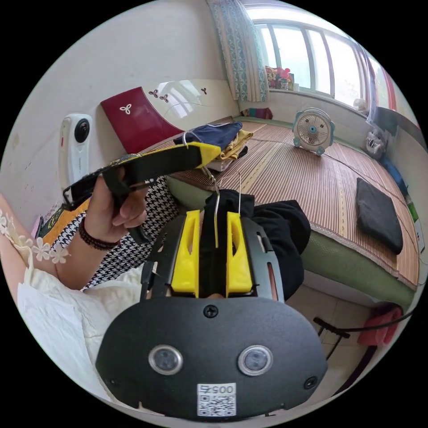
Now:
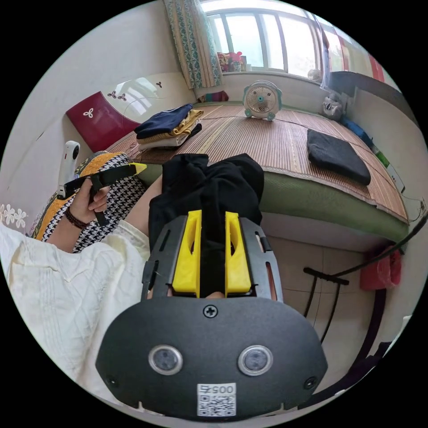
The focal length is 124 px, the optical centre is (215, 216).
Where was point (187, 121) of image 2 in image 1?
[236, 143]
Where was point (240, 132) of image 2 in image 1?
[289, 167]
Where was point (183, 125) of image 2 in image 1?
[231, 149]
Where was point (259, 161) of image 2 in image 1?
[309, 214]
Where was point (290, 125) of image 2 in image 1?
[338, 165]
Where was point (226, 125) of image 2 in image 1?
[274, 153]
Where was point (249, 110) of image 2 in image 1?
[299, 139]
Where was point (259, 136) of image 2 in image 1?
[309, 176]
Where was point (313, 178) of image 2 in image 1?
[356, 247]
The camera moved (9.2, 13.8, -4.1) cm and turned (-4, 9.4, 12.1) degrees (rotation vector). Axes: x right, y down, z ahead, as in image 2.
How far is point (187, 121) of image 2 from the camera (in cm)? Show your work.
In image 1: (236, 143)
Lens distortion: too large to triangulate
Depth ≈ 61.2 cm
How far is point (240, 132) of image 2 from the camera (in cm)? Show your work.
In image 1: (289, 167)
Lens distortion: too large to triangulate
Depth ≈ 68.7 cm
